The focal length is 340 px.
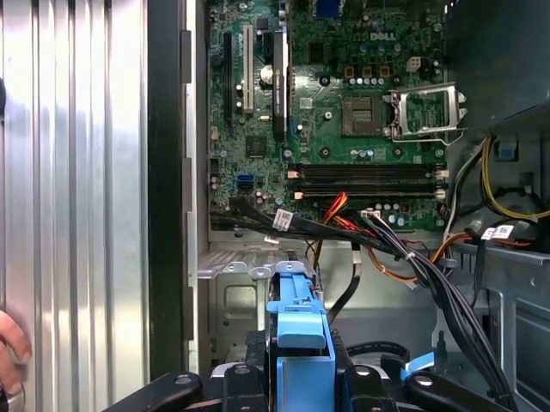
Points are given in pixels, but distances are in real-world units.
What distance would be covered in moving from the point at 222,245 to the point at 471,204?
0.880 feet

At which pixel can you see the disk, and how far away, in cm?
(299, 317), 13.0 cm

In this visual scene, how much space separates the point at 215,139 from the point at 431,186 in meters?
0.224

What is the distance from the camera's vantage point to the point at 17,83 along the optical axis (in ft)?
1.212

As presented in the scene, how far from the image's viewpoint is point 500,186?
359 mm

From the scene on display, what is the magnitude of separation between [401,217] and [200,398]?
291 millimetres

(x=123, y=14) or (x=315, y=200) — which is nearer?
(x=315, y=200)

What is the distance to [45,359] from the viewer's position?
14.61 inches

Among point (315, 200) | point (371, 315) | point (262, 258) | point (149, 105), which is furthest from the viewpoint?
point (371, 315)

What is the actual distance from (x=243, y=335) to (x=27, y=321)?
238 mm

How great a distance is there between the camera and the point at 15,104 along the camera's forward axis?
0.370m

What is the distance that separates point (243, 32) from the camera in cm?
34.5

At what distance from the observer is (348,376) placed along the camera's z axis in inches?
4.11

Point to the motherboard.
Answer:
(344,128)

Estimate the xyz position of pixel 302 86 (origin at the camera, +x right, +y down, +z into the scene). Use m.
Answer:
(0.031, -0.128, 0.352)

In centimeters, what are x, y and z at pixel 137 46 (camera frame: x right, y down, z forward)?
(-14.9, -17.8, 37.0)

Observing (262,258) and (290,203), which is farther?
(290,203)

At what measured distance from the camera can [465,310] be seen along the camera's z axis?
26.3 centimetres

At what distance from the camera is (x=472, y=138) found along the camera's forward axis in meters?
0.347
